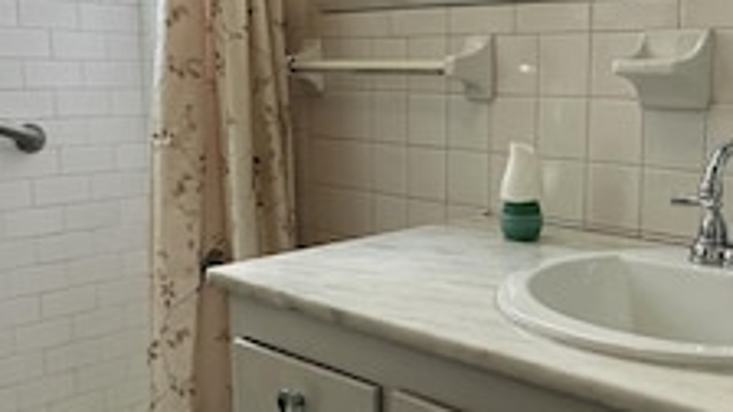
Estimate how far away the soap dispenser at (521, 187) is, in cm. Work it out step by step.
Edges: (521, 143), (521, 243)
Physical size: about 17.1 cm
Apparent size = 243 - 143 = 100 px
Focal length: about 810 px
Depth = focal length * physical size / apparent size = 810 * 17.1 / 100 = 138.5 cm
